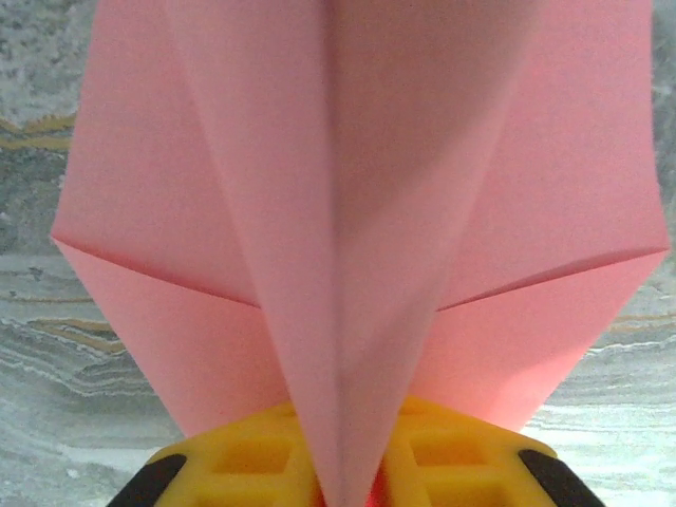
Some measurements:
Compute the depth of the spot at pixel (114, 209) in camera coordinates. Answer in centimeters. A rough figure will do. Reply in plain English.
Measured from the camera, the spot at pixel (114, 209) is 7 centimetres away.
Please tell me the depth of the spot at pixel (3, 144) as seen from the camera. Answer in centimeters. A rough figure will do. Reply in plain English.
The spot at pixel (3, 144) has a depth from the camera of 7 centimetres.
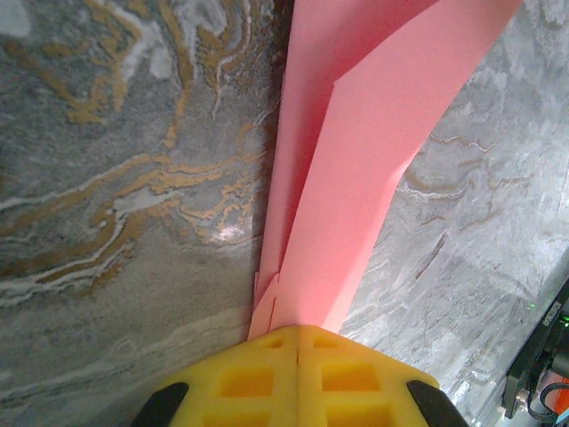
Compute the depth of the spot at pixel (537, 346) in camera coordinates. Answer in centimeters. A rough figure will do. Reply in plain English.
Measured from the camera, the spot at pixel (537, 346) is 34 centimetres away.
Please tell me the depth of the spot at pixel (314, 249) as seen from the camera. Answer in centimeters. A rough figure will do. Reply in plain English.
The spot at pixel (314, 249) has a depth from the camera of 9 centimetres.
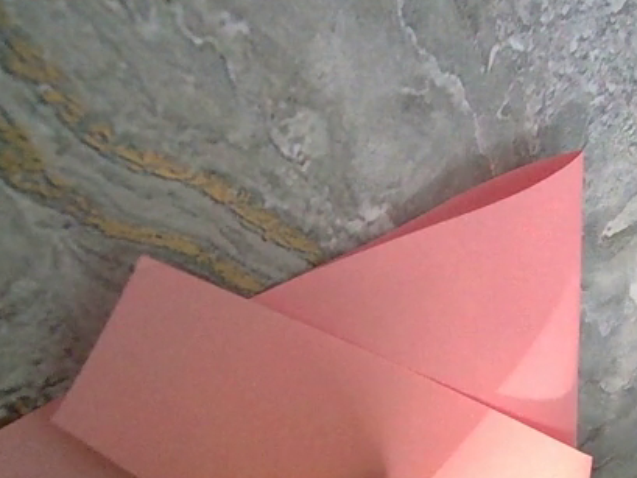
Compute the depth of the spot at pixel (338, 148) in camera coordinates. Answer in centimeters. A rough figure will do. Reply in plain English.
Measured from the camera, the spot at pixel (338, 148) is 7 centimetres away.
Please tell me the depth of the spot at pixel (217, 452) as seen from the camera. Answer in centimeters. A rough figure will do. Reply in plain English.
The spot at pixel (217, 452) has a depth from the camera of 7 centimetres.
